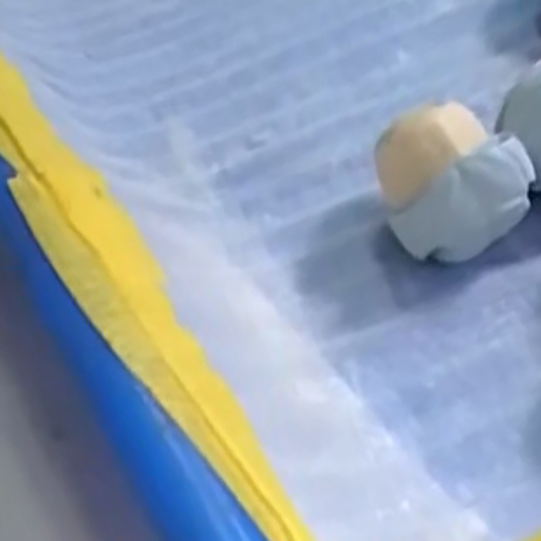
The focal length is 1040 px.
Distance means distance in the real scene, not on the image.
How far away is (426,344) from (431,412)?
0.042 feet

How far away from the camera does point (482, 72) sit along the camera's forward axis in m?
0.215

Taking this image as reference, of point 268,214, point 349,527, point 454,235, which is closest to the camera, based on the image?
point 349,527

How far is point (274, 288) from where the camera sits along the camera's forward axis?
17.7 cm

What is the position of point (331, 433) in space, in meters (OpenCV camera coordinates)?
(0.009, 0.024, 0.152)

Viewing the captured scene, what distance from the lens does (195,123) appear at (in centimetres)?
20.6

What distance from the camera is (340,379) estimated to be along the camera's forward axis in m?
0.162

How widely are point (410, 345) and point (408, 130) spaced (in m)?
0.035

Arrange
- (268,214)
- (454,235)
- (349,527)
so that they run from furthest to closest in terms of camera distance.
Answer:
(268,214), (454,235), (349,527)

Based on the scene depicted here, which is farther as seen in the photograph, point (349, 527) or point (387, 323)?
point (387, 323)

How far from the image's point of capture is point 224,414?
132 millimetres

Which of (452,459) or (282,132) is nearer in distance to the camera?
(452,459)

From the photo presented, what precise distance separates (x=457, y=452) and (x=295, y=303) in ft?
0.123

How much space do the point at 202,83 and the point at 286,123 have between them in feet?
0.068

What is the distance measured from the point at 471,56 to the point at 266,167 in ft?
0.177

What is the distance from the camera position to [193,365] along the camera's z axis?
0.136 meters

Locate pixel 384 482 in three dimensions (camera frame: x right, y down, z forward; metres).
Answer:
(0.017, 0.031, 0.151)

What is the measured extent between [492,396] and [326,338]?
0.028 m

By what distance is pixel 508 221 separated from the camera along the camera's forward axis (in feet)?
0.559

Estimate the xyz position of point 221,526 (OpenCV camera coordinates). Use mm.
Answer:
(-6, 30, 118)

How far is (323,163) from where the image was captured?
0.197 m

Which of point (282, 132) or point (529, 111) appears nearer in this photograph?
point (529, 111)

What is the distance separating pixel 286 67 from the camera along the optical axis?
0.216 metres
